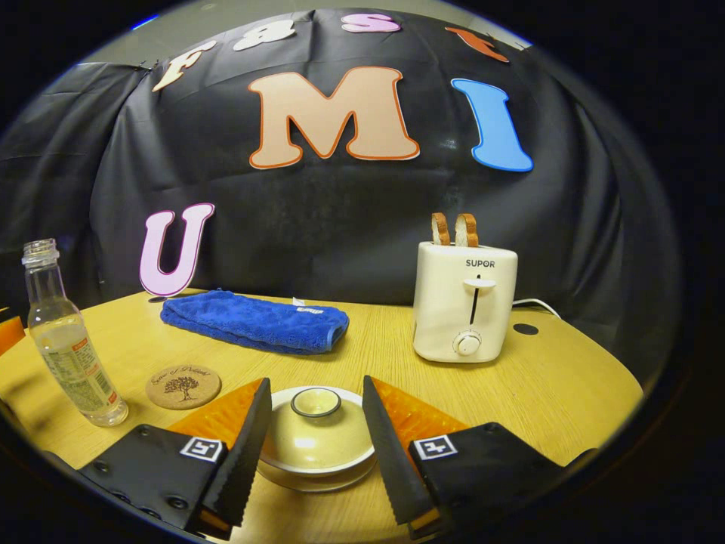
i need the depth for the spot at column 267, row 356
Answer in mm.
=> 314mm
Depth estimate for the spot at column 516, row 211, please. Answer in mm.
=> 518mm
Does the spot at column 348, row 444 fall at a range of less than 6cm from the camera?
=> no
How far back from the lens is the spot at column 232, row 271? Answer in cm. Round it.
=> 64cm
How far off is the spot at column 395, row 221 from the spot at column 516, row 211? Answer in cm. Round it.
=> 33cm
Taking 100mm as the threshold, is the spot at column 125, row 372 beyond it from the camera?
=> yes
